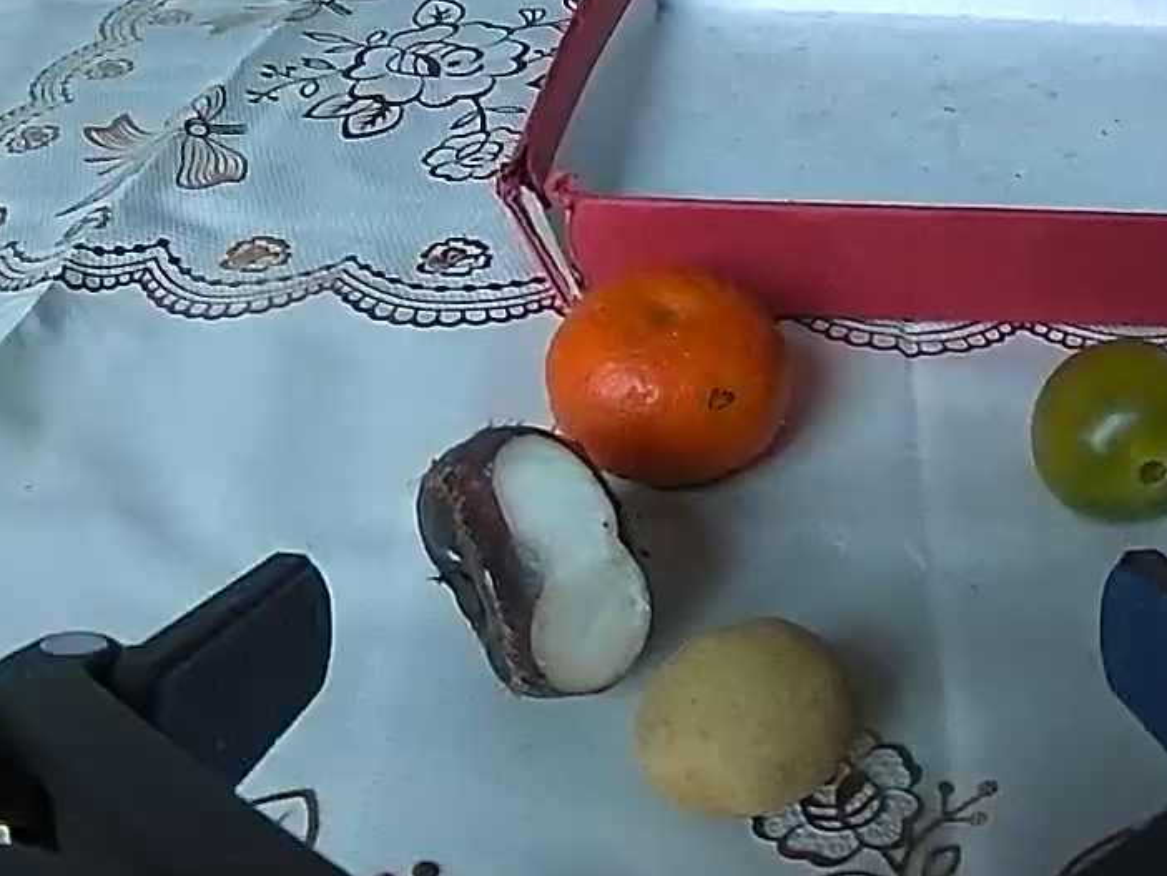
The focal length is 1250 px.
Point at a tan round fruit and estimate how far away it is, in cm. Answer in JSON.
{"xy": [745, 718], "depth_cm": 16.1}
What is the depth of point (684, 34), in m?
0.409
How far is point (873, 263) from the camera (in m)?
0.261
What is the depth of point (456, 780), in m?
0.171
